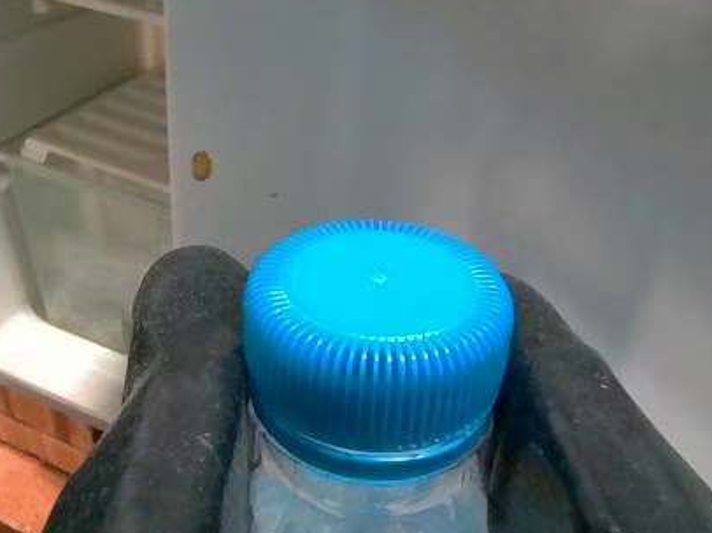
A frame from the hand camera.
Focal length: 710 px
**Question:** Tell me the distance from the viewpoint to the blue cap at (377, 330). No need to be exact. Spell it out.
**Answer:** seven centimetres

